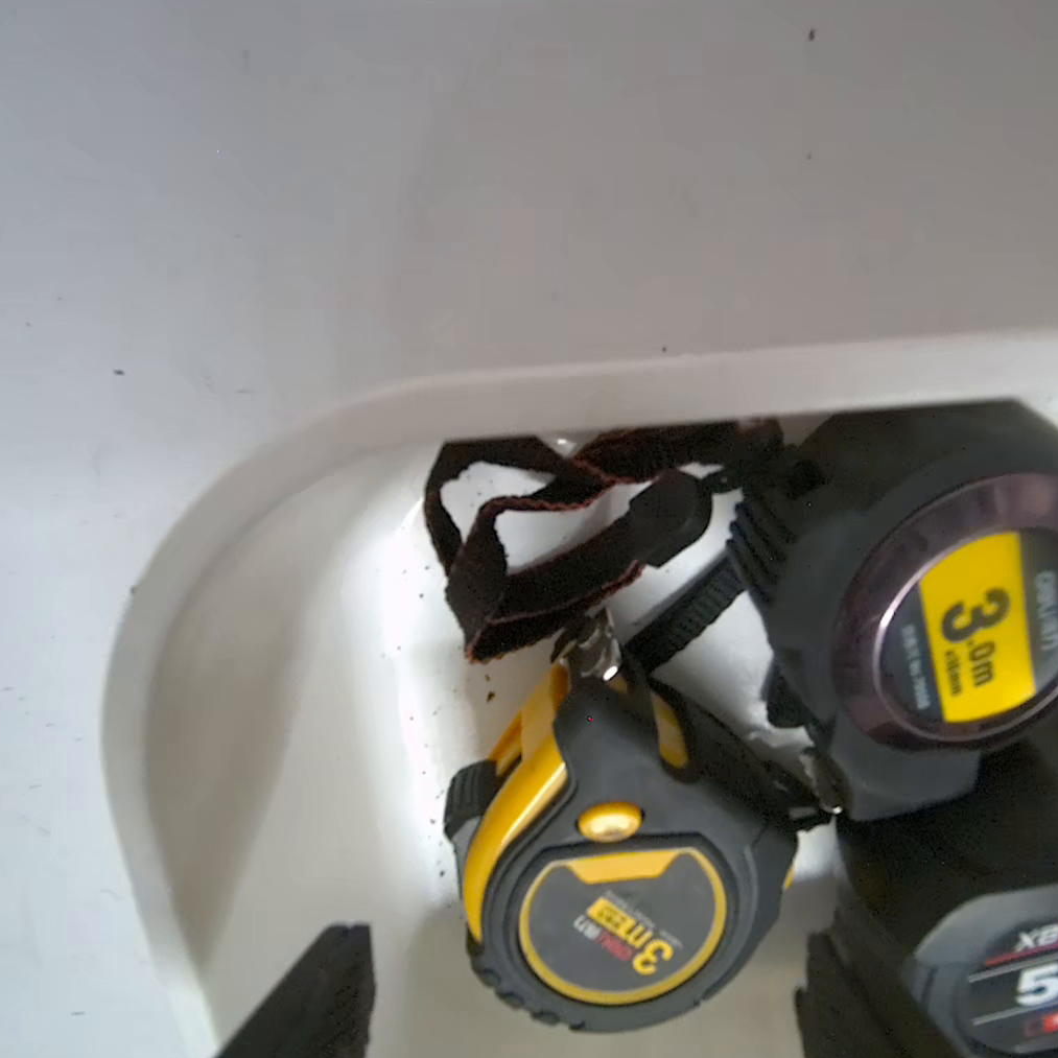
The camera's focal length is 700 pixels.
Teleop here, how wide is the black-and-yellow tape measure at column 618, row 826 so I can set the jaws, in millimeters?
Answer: Approximately 60 mm.
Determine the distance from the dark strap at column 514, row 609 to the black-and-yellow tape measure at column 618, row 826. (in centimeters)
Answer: Approximately 3.9 cm.
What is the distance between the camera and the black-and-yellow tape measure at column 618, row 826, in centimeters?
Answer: Approximately 12.1 cm.
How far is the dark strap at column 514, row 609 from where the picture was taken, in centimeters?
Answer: Approximately 11.9 cm.
